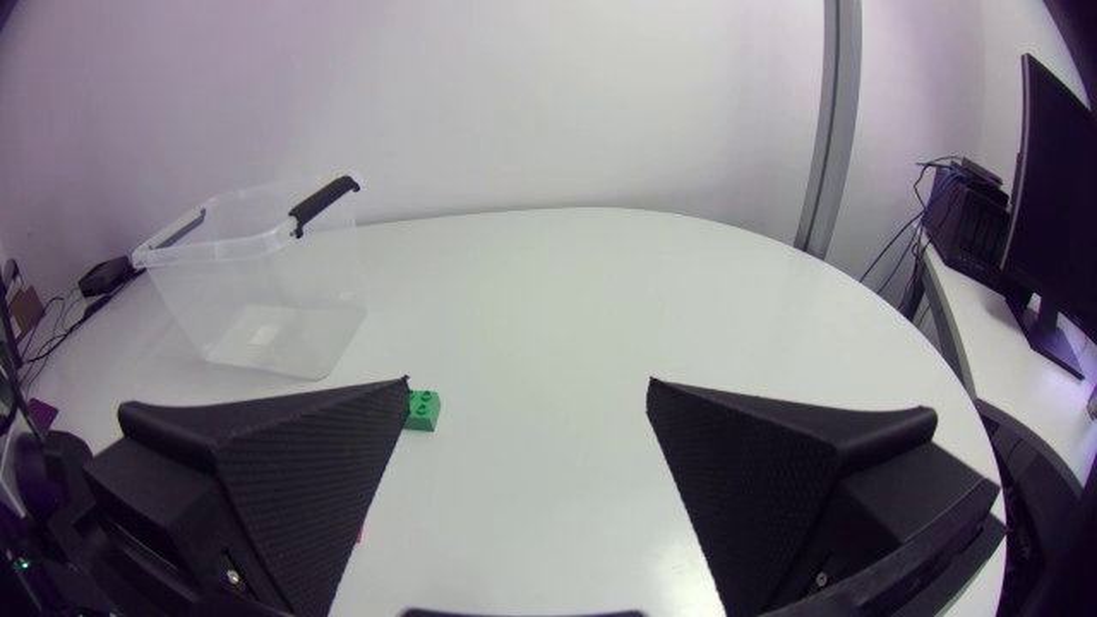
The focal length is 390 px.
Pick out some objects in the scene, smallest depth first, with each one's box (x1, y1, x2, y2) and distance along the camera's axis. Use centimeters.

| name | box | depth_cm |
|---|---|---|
| clear plastic bin | [132, 175, 365, 379] | 28.1 |
| green toy brick | [403, 391, 441, 432] | 30.9 |

